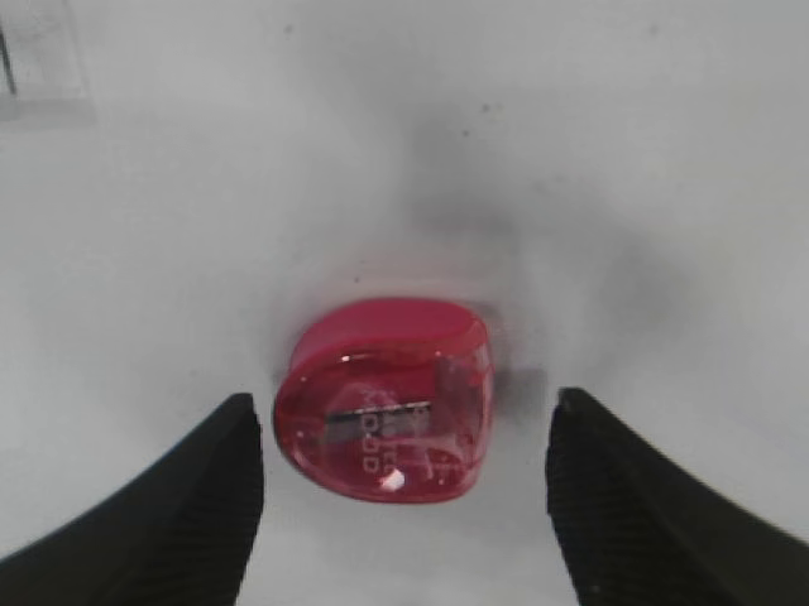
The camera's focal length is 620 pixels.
what in-plane offset gets the end effector aligned with the pink pencil sharpener located at [381, 400] in the wrist cam view
=> left: 0.1 inches and up: 0.3 inches
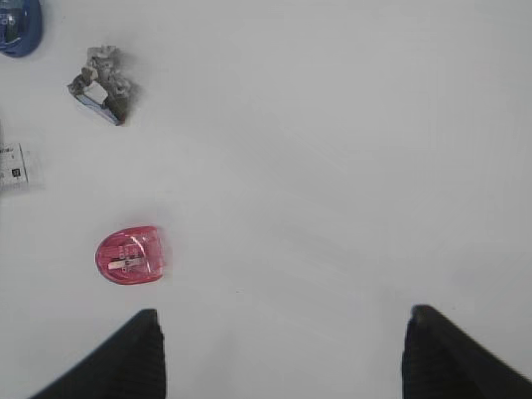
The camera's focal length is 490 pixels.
what in-plane offset gets the end effector aligned with the blue sharpener located at [8, 25] in the wrist cam view
a) right: 6.5 inches and down: 2.2 inches b) right: 6.5 inches and up: 2.2 inches c) left: 6.5 inches and down: 2.2 inches d) left: 6.5 inches and up: 2.2 inches
=> d) left: 6.5 inches and up: 2.2 inches
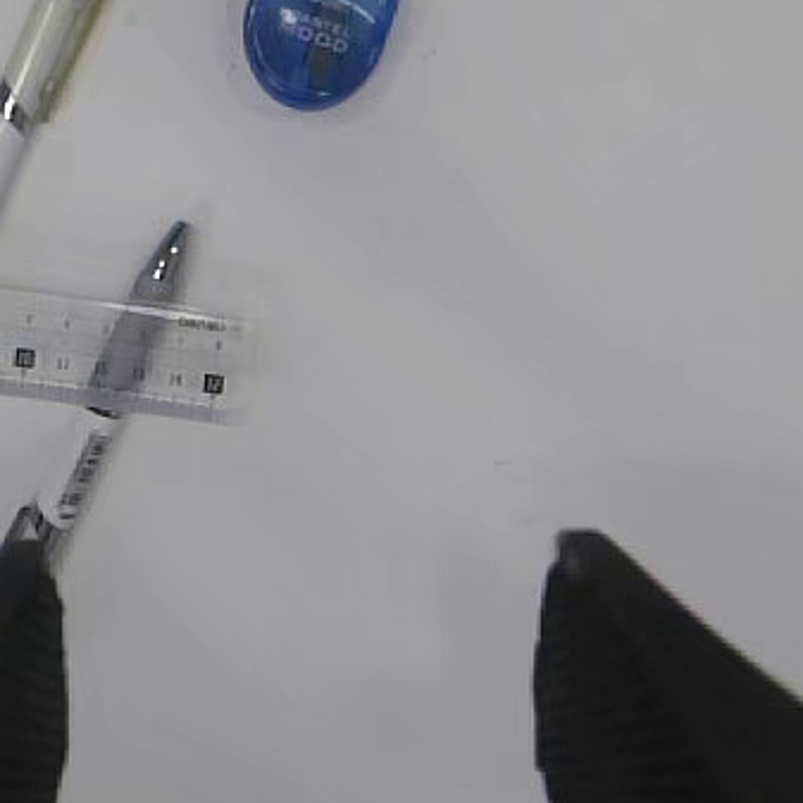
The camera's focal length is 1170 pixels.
what in-plane offset gets the end effector aligned with the blue pencil sharpener located at [320, 25] in the wrist cam view
a) right: 0.4 inches and up: 0.8 inches b) right: 0.4 inches and down: 0.8 inches
=> a) right: 0.4 inches and up: 0.8 inches
